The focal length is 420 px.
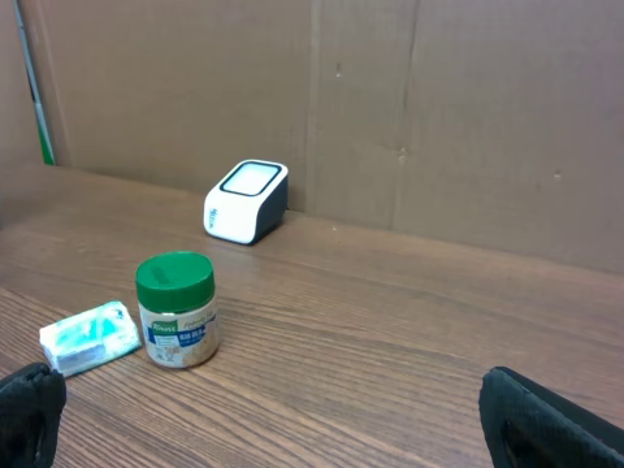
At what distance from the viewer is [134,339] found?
37.0 centimetres

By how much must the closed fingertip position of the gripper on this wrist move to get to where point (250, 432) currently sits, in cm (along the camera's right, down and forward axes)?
(-3.8, 11.2, 21.4)

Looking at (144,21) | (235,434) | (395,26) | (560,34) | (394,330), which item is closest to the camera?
(235,434)

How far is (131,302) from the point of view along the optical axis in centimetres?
45.1

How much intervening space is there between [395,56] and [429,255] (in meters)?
0.271

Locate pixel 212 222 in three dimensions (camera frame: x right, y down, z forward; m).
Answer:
(-0.144, -0.016, 0.598)

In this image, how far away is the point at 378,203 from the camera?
65.5cm

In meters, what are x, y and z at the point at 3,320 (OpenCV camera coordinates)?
(-0.321, 0.090, 0.411)

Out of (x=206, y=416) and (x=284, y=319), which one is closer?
(x=206, y=416)

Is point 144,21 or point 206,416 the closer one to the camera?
point 206,416

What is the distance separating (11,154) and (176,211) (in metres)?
0.592

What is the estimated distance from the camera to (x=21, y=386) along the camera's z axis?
76mm

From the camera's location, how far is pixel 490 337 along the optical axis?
42.7 centimetres

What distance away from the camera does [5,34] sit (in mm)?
893

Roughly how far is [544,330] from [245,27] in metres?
0.577

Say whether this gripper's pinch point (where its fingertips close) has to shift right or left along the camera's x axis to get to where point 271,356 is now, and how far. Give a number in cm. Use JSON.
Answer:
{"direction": "left", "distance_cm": 3.0}

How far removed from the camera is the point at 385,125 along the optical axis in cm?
61.0

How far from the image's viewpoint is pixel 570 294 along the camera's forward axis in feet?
1.660

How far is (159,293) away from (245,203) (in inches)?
10.44

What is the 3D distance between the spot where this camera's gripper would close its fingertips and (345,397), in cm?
27.0

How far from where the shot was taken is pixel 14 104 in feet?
3.116

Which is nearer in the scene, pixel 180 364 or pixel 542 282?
pixel 180 364

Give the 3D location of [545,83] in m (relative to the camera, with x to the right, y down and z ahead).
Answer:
(0.275, -0.178, 0.517)

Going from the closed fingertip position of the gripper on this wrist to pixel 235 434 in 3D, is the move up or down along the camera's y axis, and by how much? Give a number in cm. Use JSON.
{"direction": "down", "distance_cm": 11.3}

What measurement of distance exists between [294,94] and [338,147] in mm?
108

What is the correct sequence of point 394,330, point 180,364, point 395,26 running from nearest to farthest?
point 180,364, point 394,330, point 395,26

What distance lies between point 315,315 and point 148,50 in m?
0.601
